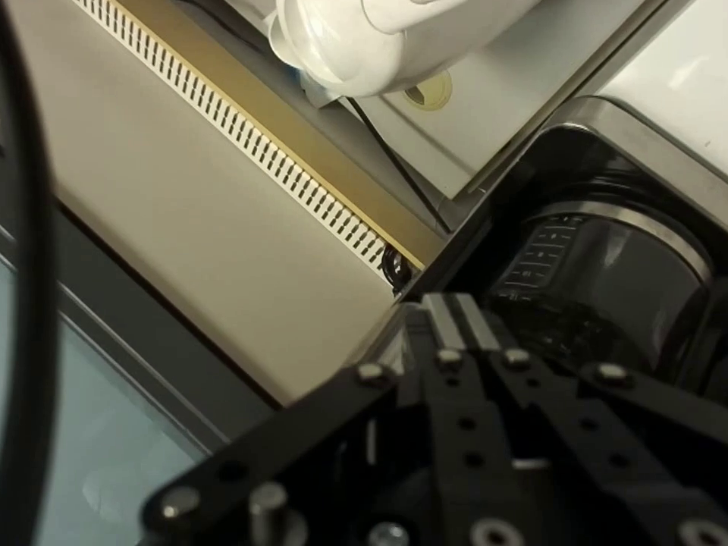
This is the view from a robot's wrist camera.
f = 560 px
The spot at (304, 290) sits 0.684 meters from the camera.
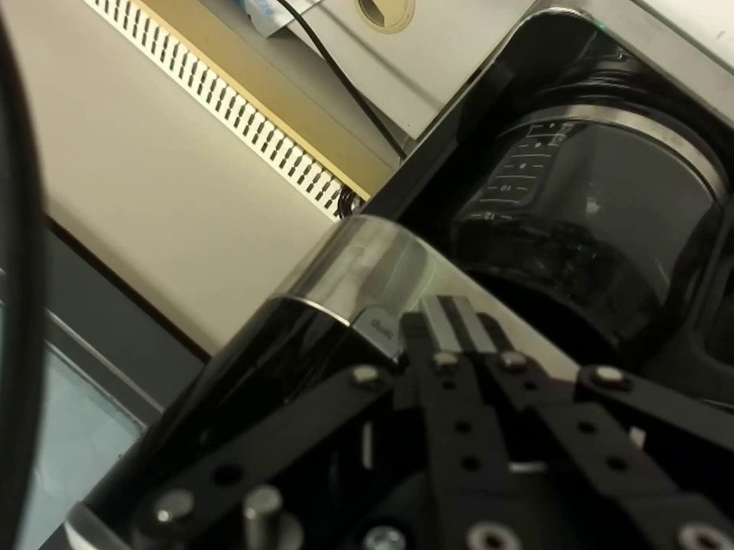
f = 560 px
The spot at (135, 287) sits 0.559 meters from the camera.
